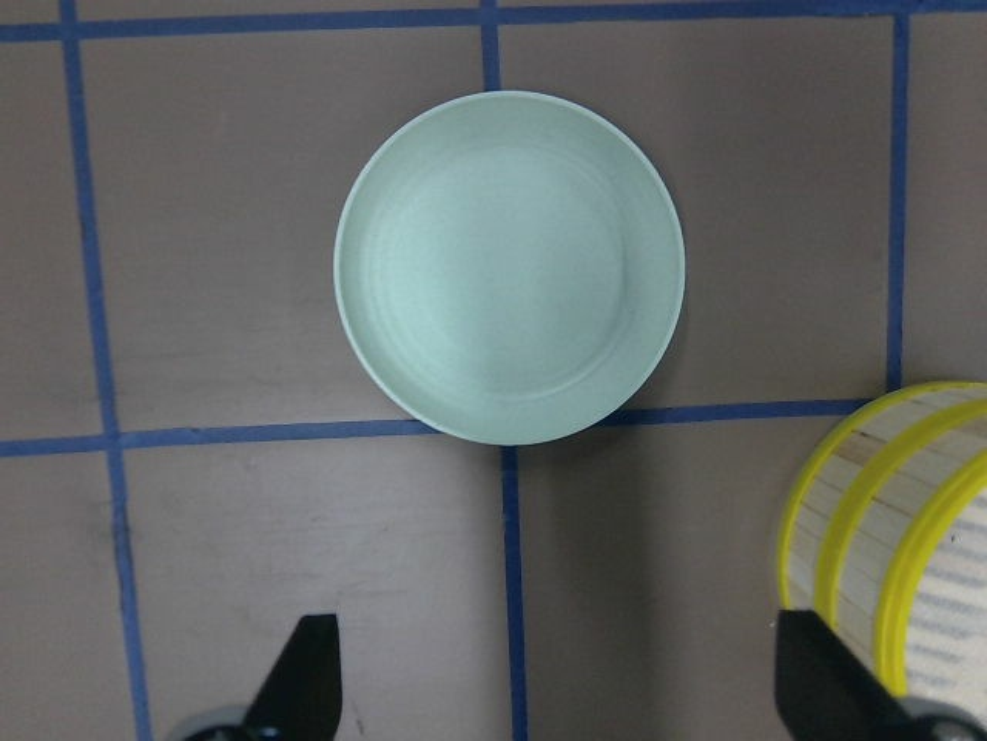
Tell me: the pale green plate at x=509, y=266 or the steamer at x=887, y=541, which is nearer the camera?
The steamer
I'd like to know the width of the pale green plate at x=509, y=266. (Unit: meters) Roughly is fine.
0.20 m
